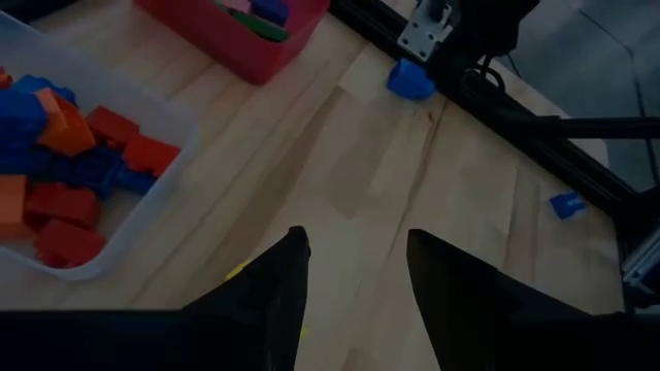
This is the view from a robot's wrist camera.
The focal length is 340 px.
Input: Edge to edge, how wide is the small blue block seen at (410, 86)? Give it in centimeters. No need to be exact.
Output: 4 cm
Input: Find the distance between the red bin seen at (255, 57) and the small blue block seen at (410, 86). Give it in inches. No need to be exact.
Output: 8 in
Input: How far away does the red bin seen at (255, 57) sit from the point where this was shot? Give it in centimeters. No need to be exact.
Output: 33 cm
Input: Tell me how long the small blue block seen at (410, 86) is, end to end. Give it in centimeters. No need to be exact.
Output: 6 cm
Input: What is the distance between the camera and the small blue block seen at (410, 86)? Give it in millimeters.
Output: 433 mm
